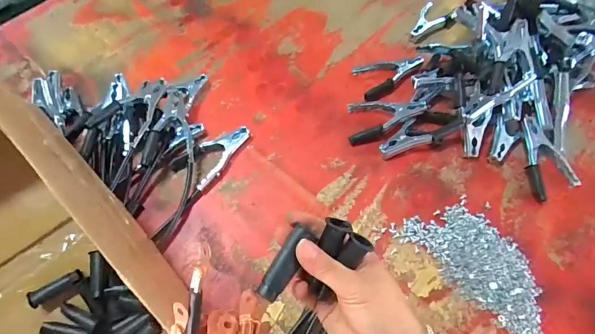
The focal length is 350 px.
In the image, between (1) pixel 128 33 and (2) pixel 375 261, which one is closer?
(2) pixel 375 261

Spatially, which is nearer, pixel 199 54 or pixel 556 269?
pixel 556 269

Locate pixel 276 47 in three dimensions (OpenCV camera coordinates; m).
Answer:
(-0.045, -0.253, 0.743)

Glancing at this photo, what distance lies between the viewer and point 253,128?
0.654m

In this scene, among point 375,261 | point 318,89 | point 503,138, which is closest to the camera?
point 375,261

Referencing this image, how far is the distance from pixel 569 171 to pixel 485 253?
0.743ft

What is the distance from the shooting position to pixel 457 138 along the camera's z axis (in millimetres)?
630

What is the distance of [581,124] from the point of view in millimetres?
662

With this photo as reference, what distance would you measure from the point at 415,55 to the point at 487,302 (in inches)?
18.64

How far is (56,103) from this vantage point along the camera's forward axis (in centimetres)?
64.5

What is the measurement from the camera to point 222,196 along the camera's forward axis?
1.960ft

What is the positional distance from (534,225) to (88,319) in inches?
26.62

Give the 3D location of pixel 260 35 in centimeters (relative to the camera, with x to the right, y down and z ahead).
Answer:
(-8.0, -28.7, 76.4)

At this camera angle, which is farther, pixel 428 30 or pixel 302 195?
pixel 428 30

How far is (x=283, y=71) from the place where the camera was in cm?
71.4

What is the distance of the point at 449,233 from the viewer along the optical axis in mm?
553

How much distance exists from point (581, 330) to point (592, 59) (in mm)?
497

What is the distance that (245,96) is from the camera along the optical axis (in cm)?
69.0

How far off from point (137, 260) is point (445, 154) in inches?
20.36

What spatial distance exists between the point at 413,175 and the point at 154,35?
2.052 feet

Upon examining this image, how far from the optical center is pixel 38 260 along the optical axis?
484 millimetres

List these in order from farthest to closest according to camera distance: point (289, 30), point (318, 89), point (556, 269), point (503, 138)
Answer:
point (289, 30), point (318, 89), point (503, 138), point (556, 269)

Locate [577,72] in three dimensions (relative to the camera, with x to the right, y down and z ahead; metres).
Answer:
(0.549, -0.185, 0.688)
